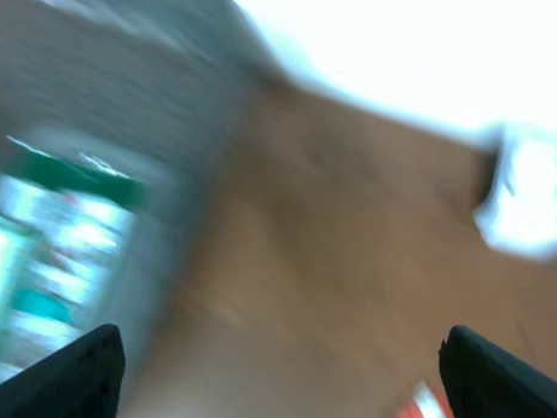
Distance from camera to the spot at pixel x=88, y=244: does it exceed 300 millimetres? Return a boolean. true
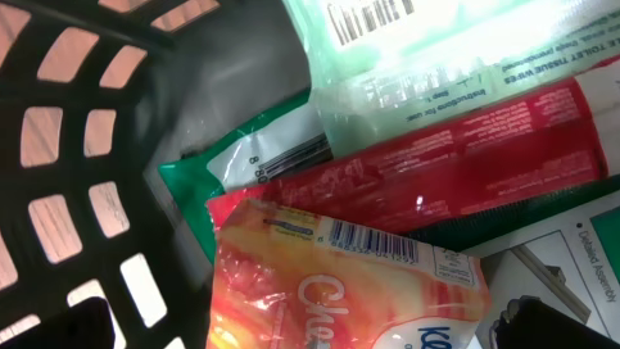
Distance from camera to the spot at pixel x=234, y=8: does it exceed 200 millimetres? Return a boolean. false
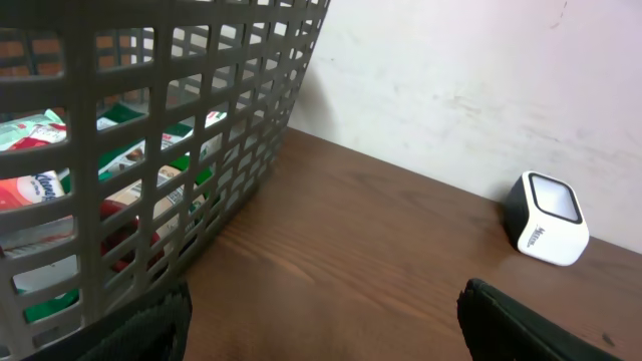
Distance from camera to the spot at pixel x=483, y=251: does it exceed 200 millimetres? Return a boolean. true
